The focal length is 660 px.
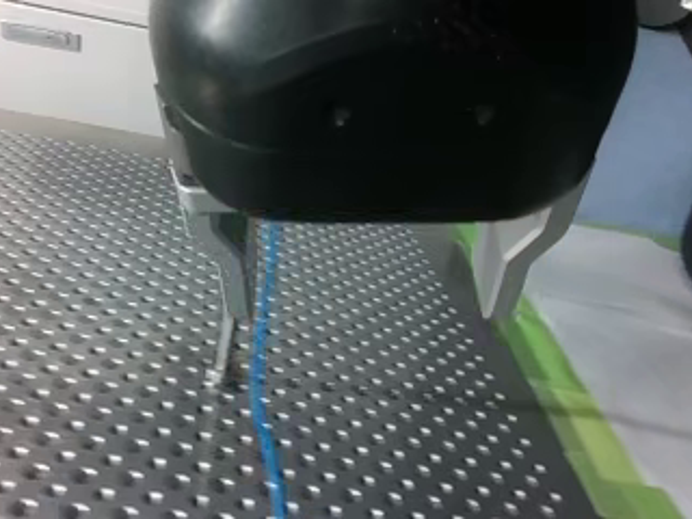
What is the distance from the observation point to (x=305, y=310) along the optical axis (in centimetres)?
45.9

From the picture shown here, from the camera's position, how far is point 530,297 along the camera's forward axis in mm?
570

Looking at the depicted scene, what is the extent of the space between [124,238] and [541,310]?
1.112 ft

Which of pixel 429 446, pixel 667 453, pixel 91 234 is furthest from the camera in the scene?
pixel 91 234

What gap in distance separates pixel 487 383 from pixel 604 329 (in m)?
0.176

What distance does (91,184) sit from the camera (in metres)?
0.556

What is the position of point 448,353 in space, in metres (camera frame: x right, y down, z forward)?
(0.070, 0.064, 0.450)

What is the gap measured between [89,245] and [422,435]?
0.268 m

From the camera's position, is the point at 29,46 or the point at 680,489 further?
the point at 29,46

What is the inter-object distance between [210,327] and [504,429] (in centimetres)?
18.9

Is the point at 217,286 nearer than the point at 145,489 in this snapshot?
No

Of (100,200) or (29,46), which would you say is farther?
(29,46)

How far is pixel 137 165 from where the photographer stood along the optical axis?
61.6 cm

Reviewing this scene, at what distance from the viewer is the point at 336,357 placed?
41.4 centimetres

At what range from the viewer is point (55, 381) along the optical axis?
0.329 m

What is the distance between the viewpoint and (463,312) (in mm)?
513

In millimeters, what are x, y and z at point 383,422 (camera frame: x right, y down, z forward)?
(21, 91, 364)

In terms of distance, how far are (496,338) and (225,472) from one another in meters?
0.249

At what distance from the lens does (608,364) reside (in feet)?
1.632

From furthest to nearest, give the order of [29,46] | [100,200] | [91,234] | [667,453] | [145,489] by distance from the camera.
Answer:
[29,46] → [100,200] → [91,234] → [667,453] → [145,489]

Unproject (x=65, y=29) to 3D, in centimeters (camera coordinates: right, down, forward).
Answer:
(-45.8, -37.7, 107.3)

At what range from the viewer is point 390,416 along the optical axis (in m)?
0.371

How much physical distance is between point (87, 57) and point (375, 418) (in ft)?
3.109
